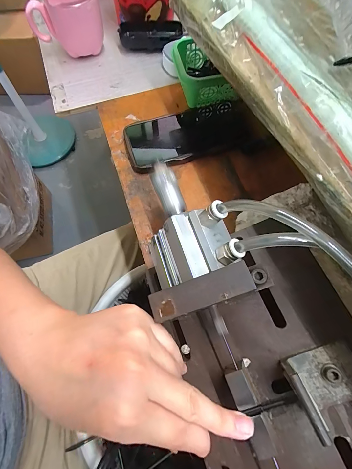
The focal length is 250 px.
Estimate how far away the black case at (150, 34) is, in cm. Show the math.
Endpoints: (119, 37), (183, 35)
True size ~ 11.1 cm
Size in the image = sqrt((183 - 119)**2 + (37 - 35)**2) = 64 px
Distance = focal length * true size / size in the image = 250 * 11.1 / 64 = 43.4 cm
